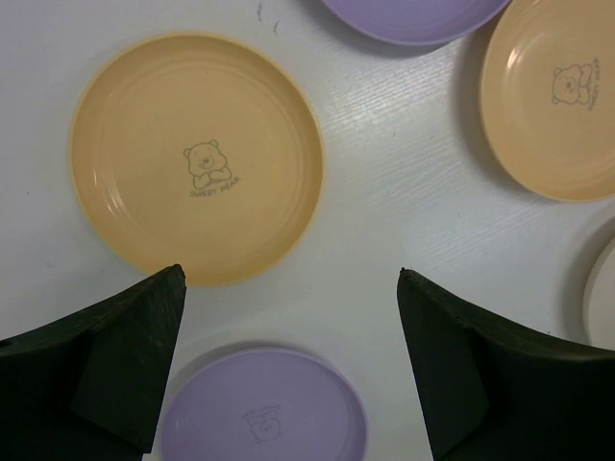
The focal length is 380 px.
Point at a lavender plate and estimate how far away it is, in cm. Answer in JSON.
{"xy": [274, 403], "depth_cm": 37.2}
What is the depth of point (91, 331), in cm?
8.2
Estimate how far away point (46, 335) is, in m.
0.080
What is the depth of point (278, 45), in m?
0.304
